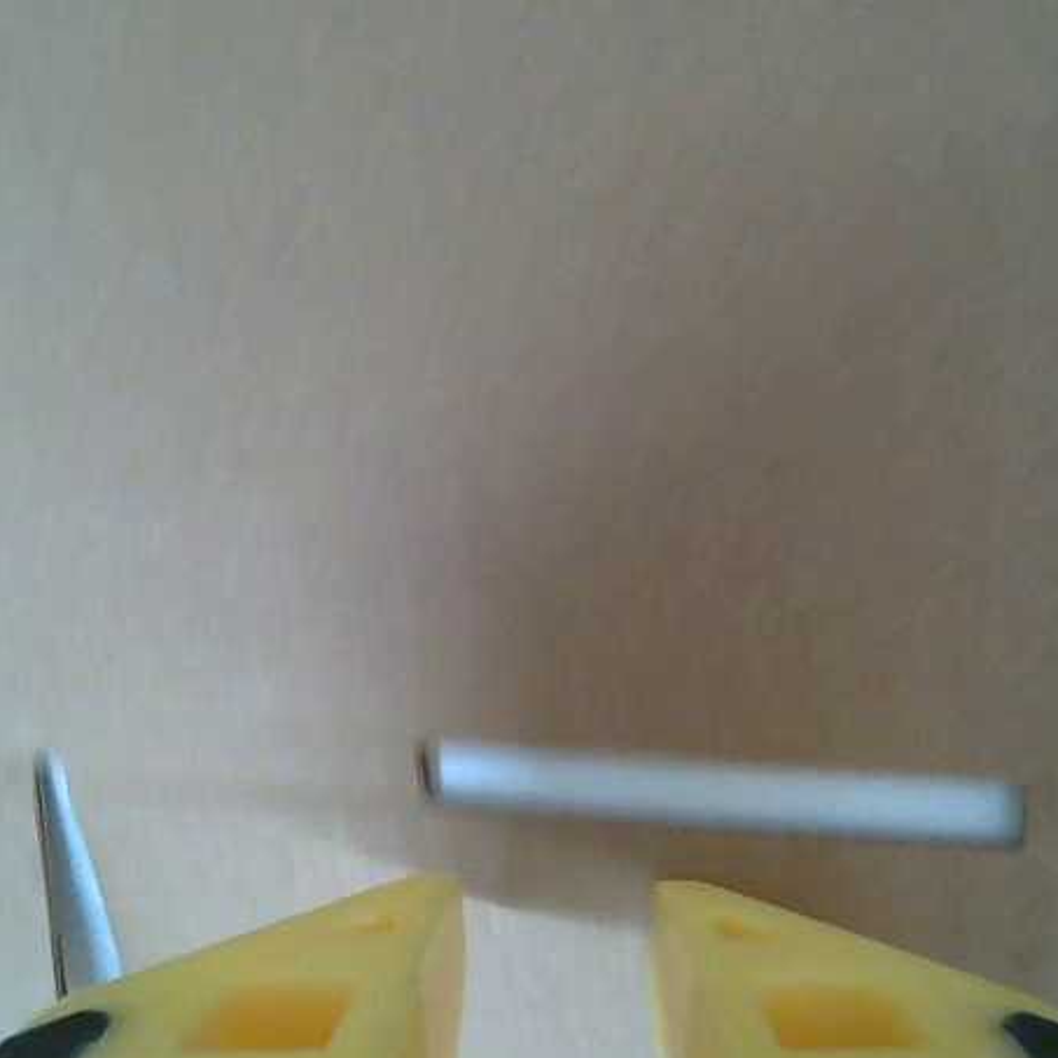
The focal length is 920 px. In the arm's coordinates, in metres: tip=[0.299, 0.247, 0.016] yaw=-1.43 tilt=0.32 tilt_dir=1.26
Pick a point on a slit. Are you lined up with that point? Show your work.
Slit: at (720, 797)
Going straight down, the gripper lands at: (576, 889)
Offset right in the picture ≈ 0.015 m
Offset up in the picture ≈ 0.013 m
Picture right, in the arm's axes = (cos(yaw), sin(yaw)) = (cos(-1.43), sin(-1.43)) = (0.140, -0.990)
Picture up, in the arm's axes = (-sin(yaw), cos(yaw)) = (0.990, 0.140)
Move = offset right * picture right + offset up * picture up = 0.015 * (0.140, -0.990) + 0.013 * (0.990, 0.140) = (0.015, -0.013) m
Target = tip + move = (0.299, 0.247) + (0.015, -0.013) = (0.314, 0.234) m
Length of the move = sqrt(0.015^2 + (-0.013)^2) = 0.01985 m
Lined up (within 0.02 m)? 0.01985 < 0.02, so yes
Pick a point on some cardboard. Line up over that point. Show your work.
Cardboard: at (512, 351)
Going straight down, the gripper lands at: (576, 889)
Offset right in the picture ≈ -0.006 m
Offset up in the picture ≈ 0.055 m
Picture right, in the arm's axes = (cos(yaw), sin(yaw)) = (cos(-1.43), sin(-1.43)) = (0.140, -0.990)
Picture up, in the arm's axes = (-sin(yaw), cos(yaw)) = (0.990, 0.140)
Move = offset right * picture right + offset up * picture up = -0.006 * (0.140, -0.990) + 0.055 * (0.990, 0.140) = (0.054, 0.014) m
Target = tip + move = (0.299, 0.247) + (0.054, 0.014) = (0.353, 0.261) m
Length of the move = sqrt(0.054^2 + 0.014^2) = 0.056 m
Lined up to begin with (within 0.02 m)? 0.056 >= 0.02, so no
